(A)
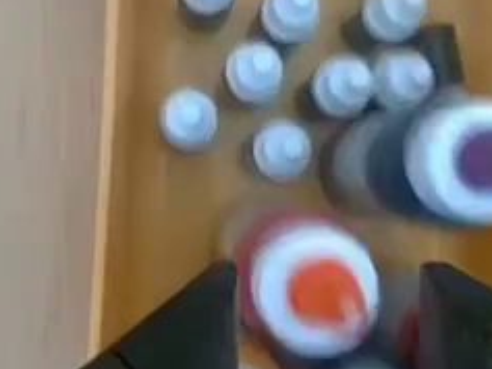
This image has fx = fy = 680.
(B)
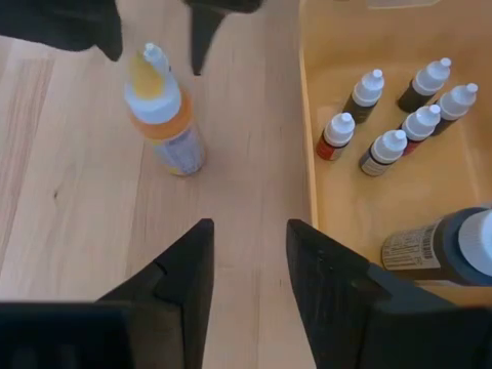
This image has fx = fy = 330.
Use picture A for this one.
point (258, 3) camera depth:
0.237m
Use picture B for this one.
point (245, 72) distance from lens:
0.275m
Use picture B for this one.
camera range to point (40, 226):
0.233m
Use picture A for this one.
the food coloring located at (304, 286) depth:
0.155m
